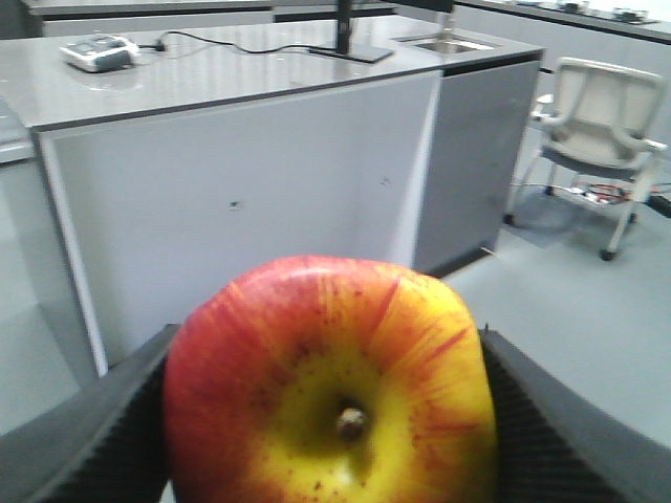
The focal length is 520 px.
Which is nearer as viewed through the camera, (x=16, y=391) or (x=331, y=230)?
(x=16, y=391)

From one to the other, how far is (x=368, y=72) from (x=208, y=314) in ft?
4.927

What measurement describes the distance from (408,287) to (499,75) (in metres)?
1.950

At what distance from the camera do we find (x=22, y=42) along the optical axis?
60.62 inches

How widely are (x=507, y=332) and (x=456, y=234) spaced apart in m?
0.468

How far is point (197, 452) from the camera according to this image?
0.305 ft

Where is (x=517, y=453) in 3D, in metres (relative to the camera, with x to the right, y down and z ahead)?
(0.030, 0.036, 0.086)

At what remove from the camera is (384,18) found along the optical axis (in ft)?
7.523

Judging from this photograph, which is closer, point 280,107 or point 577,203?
point 280,107

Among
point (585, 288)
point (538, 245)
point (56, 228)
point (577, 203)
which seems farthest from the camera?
point (577, 203)

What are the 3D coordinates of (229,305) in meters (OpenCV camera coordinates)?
(-0.020, 0.014, 0.098)

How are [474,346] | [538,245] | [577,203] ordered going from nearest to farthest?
[474,346]
[538,245]
[577,203]

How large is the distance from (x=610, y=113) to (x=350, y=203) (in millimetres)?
1201

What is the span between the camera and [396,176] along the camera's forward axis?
1930 millimetres

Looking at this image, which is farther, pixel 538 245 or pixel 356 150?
pixel 538 245

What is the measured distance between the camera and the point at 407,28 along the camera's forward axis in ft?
7.033

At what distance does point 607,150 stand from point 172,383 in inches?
102.75

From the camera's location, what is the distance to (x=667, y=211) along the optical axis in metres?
2.905

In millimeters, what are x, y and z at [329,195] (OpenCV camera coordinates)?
(-16, -140, 1887)

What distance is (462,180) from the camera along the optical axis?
2.027m

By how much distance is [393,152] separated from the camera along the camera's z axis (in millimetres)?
1899

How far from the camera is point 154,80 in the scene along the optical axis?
1.291 meters

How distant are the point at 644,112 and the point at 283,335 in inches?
97.49
